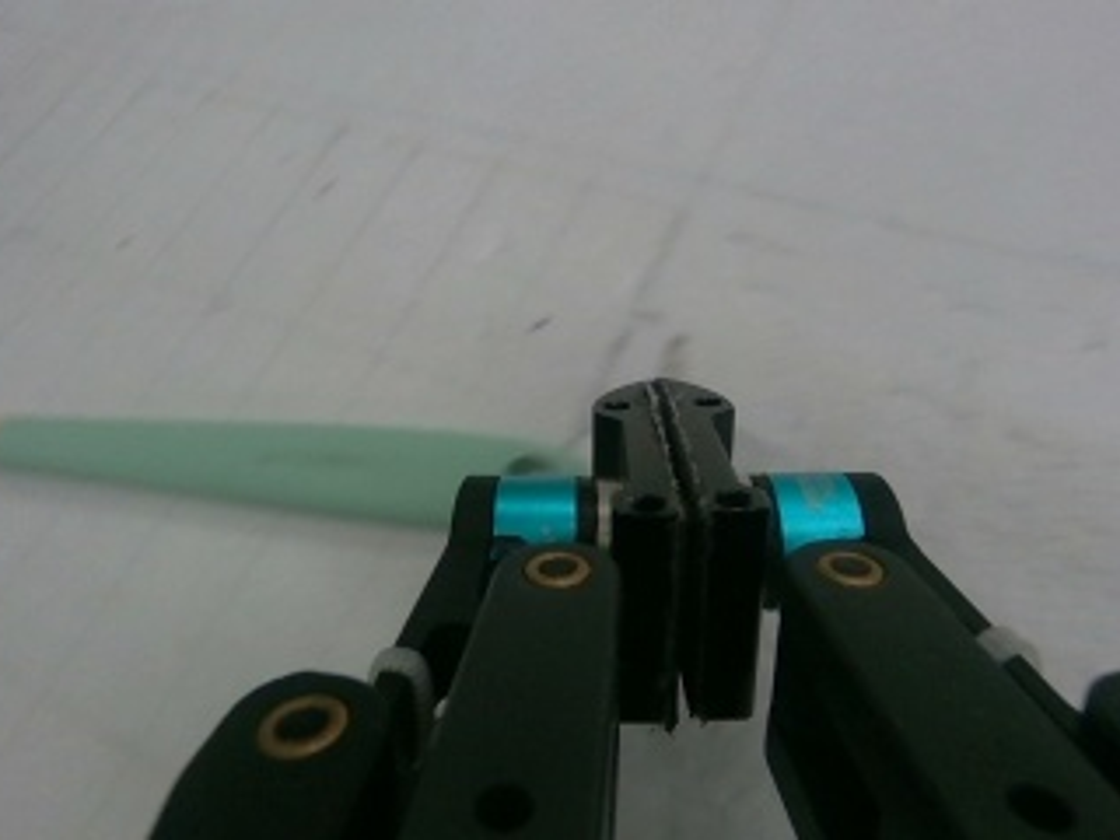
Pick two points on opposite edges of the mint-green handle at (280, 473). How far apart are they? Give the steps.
True span: about 1.4 cm
Endpoints: (278, 501), (284, 424)
Span in pixels = sqrt((284 - 278)^2 + (501 - 424)^2) = 77 px
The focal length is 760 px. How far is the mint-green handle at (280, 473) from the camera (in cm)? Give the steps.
Distance from the camera = focal length * true span / span in pixels = 760 * 1.4 / 77 = 13.8 cm
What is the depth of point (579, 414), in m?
0.125
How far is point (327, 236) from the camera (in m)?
0.150
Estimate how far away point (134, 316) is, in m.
0.148
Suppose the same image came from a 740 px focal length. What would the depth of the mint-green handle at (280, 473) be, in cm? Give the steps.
Distance from the camera = focal length * true span / span in pixels = 740 * 1.4 / 77 = 13.5 cm
